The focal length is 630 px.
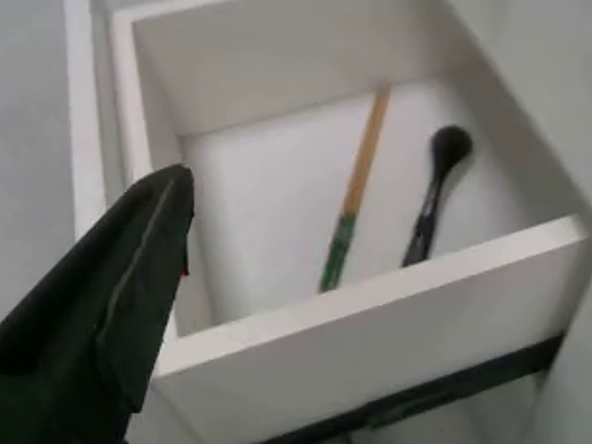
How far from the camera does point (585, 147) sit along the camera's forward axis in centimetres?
30.8

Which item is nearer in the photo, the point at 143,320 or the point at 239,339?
the point at 143,320

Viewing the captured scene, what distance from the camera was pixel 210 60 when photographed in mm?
564

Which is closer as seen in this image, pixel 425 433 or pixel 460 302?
pixel 460 302

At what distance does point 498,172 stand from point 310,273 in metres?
0.189

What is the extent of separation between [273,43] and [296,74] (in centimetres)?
4.0

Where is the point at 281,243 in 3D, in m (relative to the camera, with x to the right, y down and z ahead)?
(-0.010, 0.017, 0.535)

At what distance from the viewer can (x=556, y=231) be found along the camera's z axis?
13.63 inches

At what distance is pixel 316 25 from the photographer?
0.562 m

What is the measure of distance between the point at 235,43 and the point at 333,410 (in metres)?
0.319

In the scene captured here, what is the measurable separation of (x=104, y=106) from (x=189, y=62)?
0.155 metres

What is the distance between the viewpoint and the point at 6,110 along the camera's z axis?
124.9 centimetres

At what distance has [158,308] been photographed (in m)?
0.107

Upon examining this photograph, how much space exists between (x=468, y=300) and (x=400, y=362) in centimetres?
7.3

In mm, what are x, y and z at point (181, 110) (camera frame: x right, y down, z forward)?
(-103, -103, 598)

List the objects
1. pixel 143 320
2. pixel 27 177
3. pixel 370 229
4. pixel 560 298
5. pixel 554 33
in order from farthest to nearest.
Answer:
pixel 27 177
pixel 370 229
pixel 560 298
pixel 554 33
pixel 143 320

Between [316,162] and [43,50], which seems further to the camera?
[43,50]

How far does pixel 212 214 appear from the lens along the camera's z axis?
567mm

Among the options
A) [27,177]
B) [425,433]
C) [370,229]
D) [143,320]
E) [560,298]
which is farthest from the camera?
[27,177]

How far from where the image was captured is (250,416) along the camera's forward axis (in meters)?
0.414

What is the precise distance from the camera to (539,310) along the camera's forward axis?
1.330ft

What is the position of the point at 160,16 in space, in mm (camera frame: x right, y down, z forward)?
(-107, -166, 522)

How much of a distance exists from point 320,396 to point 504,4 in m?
0.272
